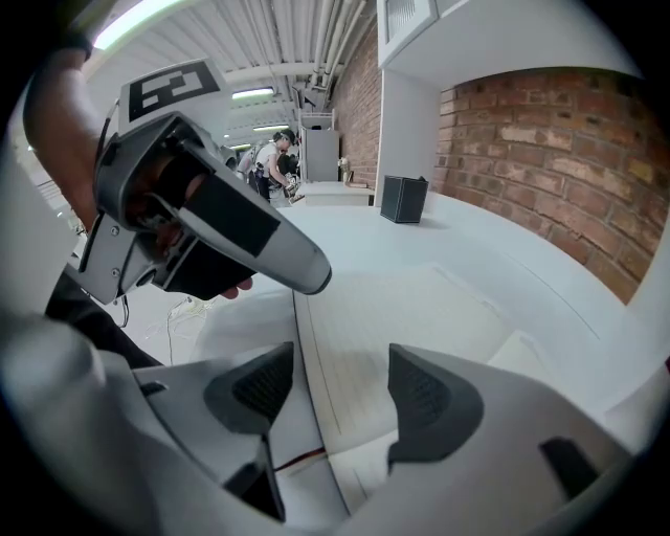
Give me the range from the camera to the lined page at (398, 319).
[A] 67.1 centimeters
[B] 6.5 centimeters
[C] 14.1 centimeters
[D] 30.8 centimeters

[C]

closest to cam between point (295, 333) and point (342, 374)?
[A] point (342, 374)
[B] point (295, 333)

[A]

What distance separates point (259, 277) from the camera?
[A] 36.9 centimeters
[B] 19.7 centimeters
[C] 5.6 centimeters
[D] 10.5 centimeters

[B]

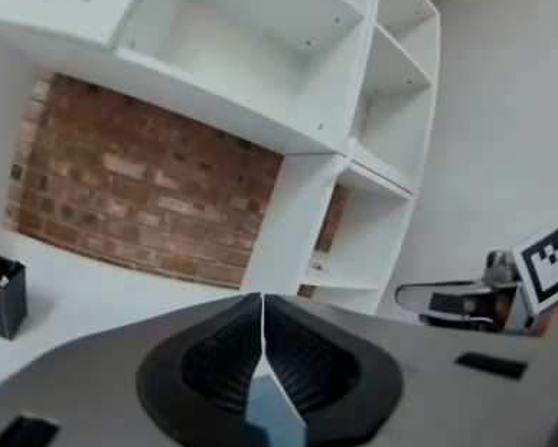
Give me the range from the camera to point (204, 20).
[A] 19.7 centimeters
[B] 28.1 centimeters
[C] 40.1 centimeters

[C]

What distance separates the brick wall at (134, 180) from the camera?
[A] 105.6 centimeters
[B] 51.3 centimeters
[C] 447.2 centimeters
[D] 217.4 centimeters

[B]

